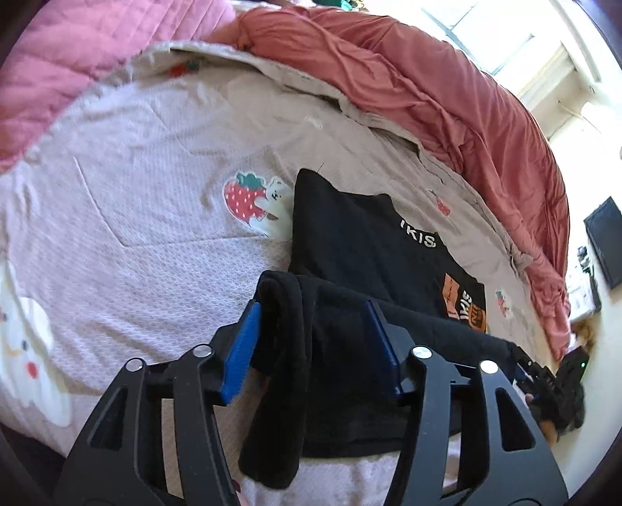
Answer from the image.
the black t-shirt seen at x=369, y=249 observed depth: 9.9 inches.
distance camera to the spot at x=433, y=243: 13.9 inches.
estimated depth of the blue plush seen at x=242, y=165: Not in this picture.
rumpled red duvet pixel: x=447, y=101
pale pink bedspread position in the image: x=147, y=202
